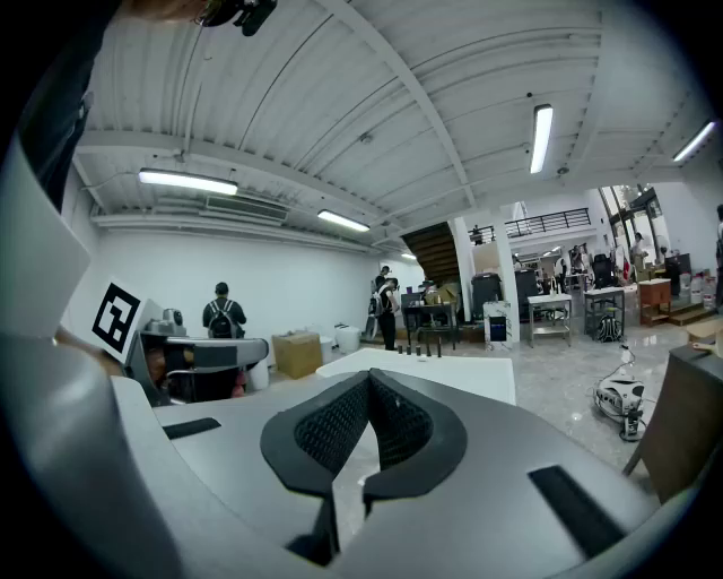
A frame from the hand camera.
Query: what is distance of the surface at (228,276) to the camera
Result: About 2.490 meters
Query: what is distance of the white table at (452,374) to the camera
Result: About 1.054 meters
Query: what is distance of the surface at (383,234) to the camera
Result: About 4.504 meters
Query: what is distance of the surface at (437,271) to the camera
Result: About 5.202 meters
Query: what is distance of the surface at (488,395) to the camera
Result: About 0.720 meters
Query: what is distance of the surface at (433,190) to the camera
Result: About 2.711 meters
